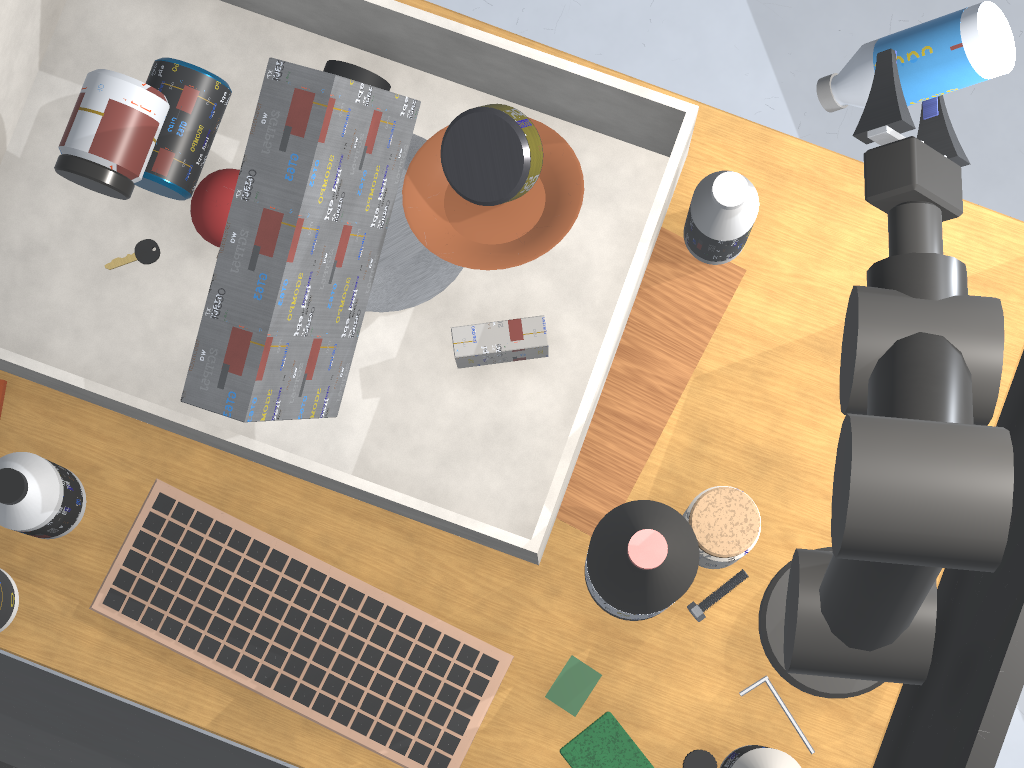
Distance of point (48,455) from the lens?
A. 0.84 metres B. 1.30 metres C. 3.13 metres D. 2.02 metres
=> D.
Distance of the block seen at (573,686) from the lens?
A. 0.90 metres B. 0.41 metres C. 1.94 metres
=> C.
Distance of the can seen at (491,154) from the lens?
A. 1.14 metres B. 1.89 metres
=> B.
